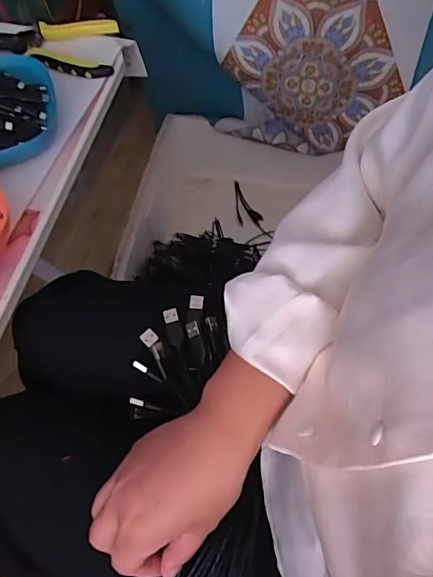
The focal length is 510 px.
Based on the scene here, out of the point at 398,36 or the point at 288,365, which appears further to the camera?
the point at 398,36

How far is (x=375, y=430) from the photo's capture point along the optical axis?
23.3cm

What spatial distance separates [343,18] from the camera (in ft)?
2.482

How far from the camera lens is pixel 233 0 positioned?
787mm

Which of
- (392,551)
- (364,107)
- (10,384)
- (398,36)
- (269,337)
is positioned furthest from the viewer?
(364,107)

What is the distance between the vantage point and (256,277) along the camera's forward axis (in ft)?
1.173

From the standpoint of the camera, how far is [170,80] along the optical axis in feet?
3.144

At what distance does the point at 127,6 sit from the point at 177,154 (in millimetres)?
294

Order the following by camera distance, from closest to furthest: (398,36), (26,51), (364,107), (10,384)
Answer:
1. (10,384)
2. (26,51)
3. (398,36)
4. (364,107)

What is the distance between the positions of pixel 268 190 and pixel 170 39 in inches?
13.95

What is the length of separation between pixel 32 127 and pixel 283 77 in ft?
1.569

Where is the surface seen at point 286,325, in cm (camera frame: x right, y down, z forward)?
(4.5, 2.4, 32.6)

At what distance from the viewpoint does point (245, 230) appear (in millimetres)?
1054

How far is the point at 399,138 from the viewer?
30.7cm

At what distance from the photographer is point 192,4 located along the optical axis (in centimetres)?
80.7

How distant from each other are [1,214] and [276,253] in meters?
0.251

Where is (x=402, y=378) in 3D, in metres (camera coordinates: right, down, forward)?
(0.083, 0.040, 0.225)

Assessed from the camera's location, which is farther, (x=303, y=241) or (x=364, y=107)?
(x=364, y=107)

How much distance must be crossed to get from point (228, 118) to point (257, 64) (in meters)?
0.163

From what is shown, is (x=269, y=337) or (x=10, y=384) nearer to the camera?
(x=269, y=337)

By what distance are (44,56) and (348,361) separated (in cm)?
47.9

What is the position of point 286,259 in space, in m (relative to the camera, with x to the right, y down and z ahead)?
(0.048, -0.020, 0.349)

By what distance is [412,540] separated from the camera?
7.70 inches
